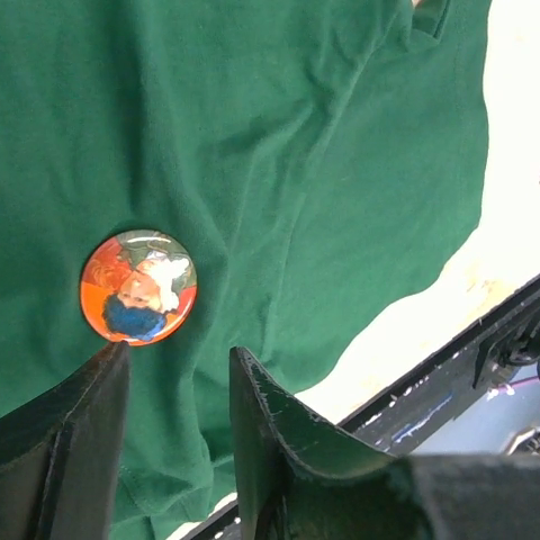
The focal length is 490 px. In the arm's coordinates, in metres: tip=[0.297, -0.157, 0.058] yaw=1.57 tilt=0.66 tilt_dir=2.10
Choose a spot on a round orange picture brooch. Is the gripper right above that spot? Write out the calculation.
Round orange picture brooch: pixel (138, 278)
Spot straight below the gripper: (125, 297)
Gap right in the picture ≈ 0.007 m
Gap up in the picture ≈ 0.005 m
Picture right, in the arm's axes = (cos(yaw), sin(yaw)) = (cos(1.57), sin(1.57)) = (0.001, 1.000)
Picture up, in the arm's axes = (-sin(yaw), cos(yaw)) = (-1.000, 0.001)
Move = gap right * picture right + gap up * picture up = 0.007 * (0.001, 1.000) + 0.005 * (-1.000, 0.001) = (-0.005, 0.007) m
New position = tip + move = (0.297, -0.157) + (-0.005, 0.007) = (0.292, -0.150) m
Distance to move = sqrt((-0.005)^2 + 0.007^2) = 0.009 m
Lined up (within 0.02 m)? 0.009 < 0.02, so yes
